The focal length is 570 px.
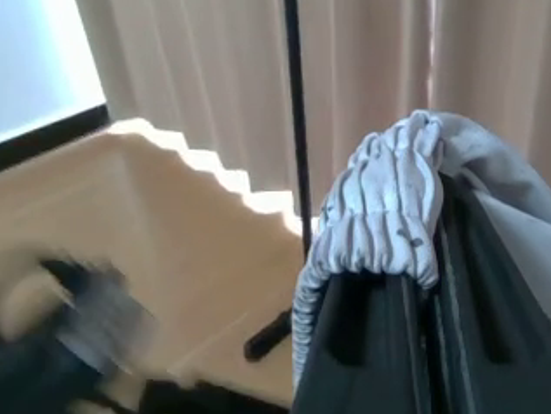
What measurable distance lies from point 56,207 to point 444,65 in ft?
4.345

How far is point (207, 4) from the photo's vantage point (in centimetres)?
142.2

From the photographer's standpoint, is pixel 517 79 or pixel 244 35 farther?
pixel 244 35

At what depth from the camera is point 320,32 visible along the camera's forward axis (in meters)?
1.123

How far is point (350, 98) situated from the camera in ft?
3.846

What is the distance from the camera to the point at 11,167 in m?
2.051

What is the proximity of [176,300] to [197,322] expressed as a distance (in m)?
0.101

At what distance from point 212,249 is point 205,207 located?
0.189 meters

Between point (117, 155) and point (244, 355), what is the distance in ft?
3.389

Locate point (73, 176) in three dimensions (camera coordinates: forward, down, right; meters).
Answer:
(1.959, -0.097, -0.637)

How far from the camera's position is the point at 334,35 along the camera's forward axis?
1.113 m

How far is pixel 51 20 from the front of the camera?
2.007 meters

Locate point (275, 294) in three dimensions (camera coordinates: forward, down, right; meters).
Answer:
(1.394, 0.215, 0.006)

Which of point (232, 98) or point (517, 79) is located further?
point (232, 98)

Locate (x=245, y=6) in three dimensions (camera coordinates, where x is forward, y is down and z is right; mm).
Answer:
(1319, -458, -61)

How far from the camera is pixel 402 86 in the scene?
3.319 feet

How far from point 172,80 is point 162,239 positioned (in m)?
0.474

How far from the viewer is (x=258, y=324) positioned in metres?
1.326

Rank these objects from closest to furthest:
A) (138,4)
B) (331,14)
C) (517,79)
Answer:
1. (517,79)
2. (331,14)
3. (138,4)

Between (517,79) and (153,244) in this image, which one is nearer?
(517,79)

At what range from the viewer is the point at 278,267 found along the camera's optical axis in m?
1.466

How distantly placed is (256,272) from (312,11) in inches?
26.17

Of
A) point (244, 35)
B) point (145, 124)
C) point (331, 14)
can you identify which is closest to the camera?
point (331, 14)
